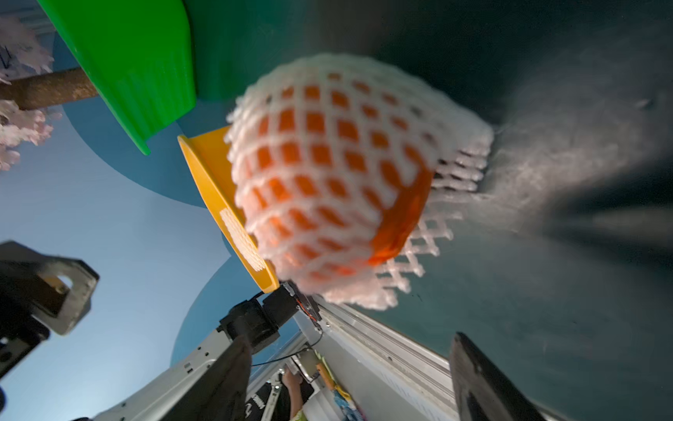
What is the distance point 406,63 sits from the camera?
0.349 feet

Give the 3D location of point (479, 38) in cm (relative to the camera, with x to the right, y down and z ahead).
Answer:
(4.7, -5.2, 8.2)

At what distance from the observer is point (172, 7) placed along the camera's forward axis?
0.241 metres

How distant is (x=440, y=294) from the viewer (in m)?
0.167

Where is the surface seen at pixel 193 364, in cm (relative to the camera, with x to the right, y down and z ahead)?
(-23.9, 24.0, 44.9)

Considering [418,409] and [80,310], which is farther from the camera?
[418,409]

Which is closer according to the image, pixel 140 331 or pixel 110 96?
pixel 110 96

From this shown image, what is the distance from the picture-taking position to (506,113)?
8.7cm

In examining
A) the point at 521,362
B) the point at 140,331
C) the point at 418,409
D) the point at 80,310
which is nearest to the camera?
the point at 521,362

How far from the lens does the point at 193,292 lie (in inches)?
30.43

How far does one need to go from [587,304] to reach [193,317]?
88.2cm

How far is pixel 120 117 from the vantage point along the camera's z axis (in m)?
0.262

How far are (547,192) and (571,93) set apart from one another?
0.032 metres

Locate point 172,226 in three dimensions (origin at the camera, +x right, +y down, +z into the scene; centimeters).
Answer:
(-45.8, 4.0, 74.7)

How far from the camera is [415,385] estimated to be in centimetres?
27.5

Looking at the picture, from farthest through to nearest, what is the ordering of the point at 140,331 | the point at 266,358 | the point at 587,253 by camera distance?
1. the point at 266,358
2. the point at 140,331
3. the point at 587,253

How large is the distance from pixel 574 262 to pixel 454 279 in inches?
2.44

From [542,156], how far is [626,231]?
32 mm

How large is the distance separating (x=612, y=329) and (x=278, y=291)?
20.37 inches

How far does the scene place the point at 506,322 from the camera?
0.443ft

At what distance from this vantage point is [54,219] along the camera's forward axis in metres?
0.643

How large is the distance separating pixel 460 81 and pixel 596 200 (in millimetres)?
57

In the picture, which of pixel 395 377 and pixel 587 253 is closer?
pixel 587 253
